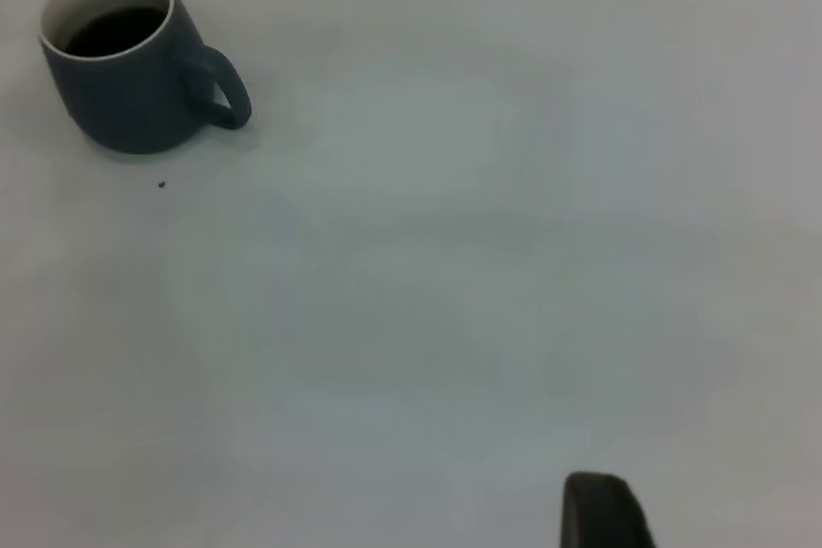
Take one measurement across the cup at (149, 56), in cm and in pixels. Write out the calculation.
True size ≈ 8.4 cm
Opposite edges: (71, 116), (193, 24)
Size in the image = √((193 − 71)² + (116 − 24)²) = 153 px
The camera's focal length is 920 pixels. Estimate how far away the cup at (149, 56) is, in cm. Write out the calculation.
Depth = focal length × true size ÷ size in the image = 920 × 8.4 ÷ 153 = 50.5 cm
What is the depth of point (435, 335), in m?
0.468
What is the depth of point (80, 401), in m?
0.457
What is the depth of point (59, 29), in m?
0.486
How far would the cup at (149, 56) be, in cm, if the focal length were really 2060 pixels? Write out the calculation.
Depth = focal length × true size ÷ size in the image = 2060 × 8.4 ÷ 153 = 113.1 cm
